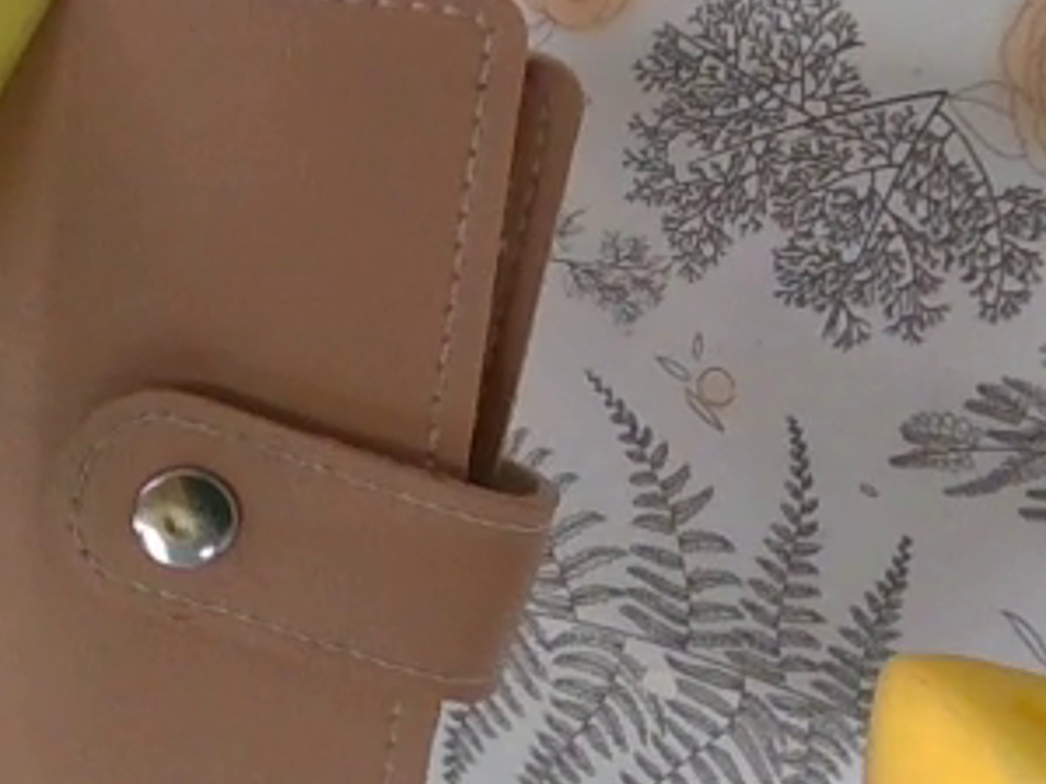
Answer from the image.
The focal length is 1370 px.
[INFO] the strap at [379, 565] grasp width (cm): 2.0
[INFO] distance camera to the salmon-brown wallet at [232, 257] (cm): 12.8
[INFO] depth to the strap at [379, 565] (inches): 5.0
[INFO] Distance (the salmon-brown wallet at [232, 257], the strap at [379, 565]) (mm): 32
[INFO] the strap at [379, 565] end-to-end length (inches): 1.8
